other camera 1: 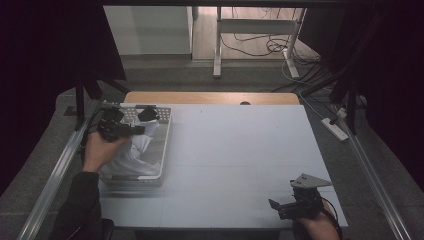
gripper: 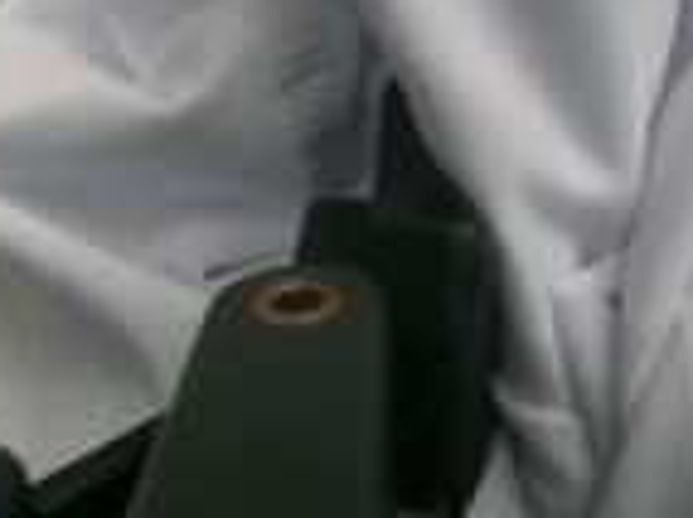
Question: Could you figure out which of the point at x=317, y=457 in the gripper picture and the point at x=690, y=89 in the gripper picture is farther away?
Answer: The point at x=690, y=89 in the gripper picture.

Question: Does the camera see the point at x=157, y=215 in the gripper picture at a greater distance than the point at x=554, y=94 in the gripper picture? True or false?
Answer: True.

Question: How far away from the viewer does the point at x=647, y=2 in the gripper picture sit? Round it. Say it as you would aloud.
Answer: Nine centimetres.

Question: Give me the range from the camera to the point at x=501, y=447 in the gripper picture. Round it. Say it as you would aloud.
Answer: Nine centimetres.

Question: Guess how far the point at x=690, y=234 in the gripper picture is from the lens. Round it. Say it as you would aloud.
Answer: Nine centimetres.

